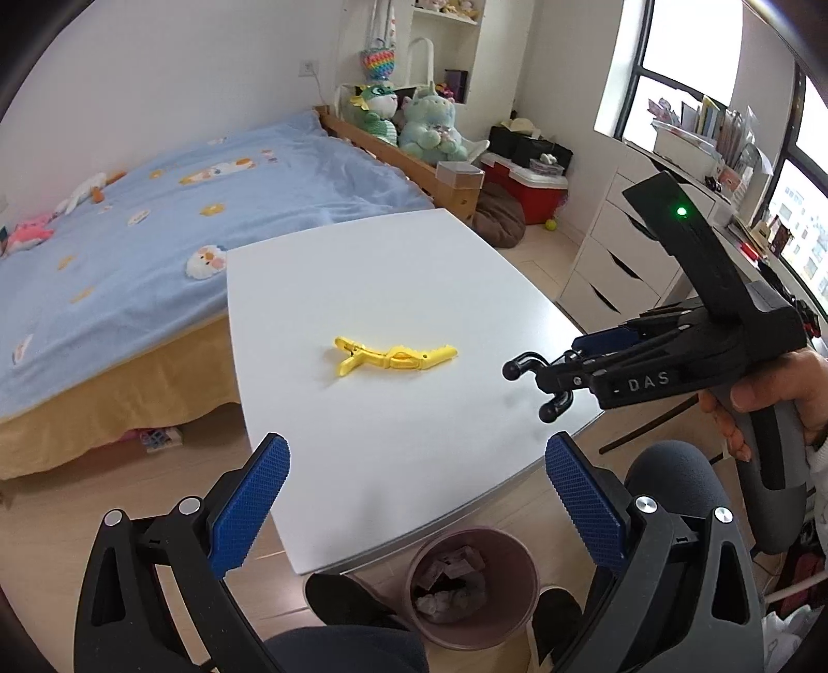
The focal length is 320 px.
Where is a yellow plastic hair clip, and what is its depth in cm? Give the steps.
Location: (396, 356)
Edge pixels: (347, 356), (455, 348)
Size in the image = √((455 − 347)² + (356 − 348)²) = 108 px
Real size ≈ 9.3 cm
Distance = focal length × real size / size in the image = 320 × 9.3 / 108 = 27.6 cm
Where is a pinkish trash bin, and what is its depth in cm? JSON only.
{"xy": [471, 585], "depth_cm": 49.8}
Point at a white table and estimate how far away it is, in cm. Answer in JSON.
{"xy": [414, 269], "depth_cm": 36.3}
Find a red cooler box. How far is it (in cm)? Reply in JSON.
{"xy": [528, 189], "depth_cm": 135.4}
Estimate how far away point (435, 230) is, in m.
0.432
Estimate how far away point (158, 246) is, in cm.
47.9
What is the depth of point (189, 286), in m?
0.403
